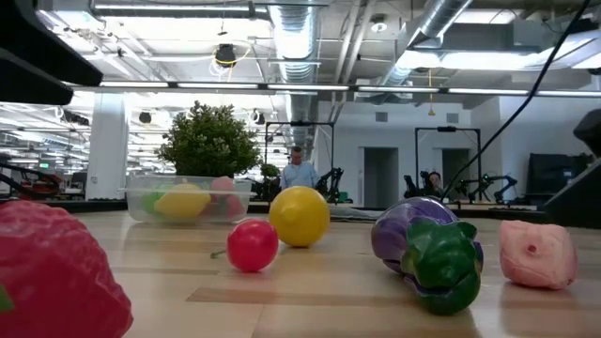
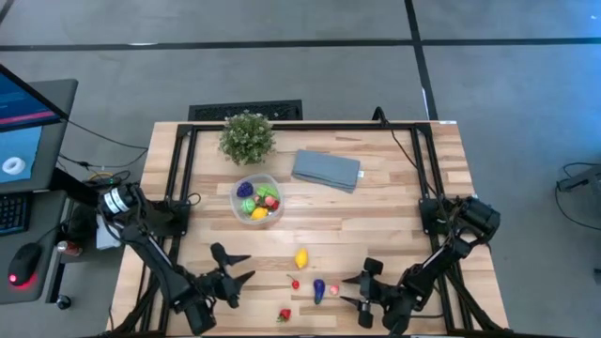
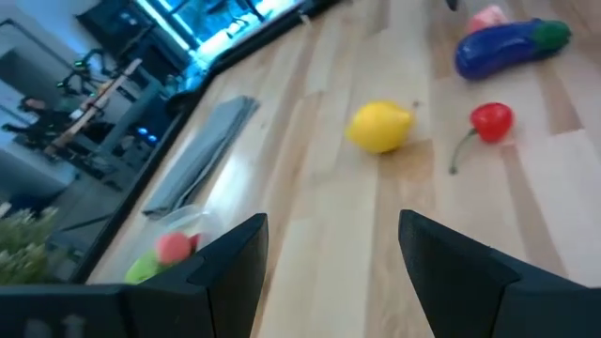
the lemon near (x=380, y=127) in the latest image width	5 centimeters
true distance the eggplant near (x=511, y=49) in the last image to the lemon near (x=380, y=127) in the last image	11 centimeters
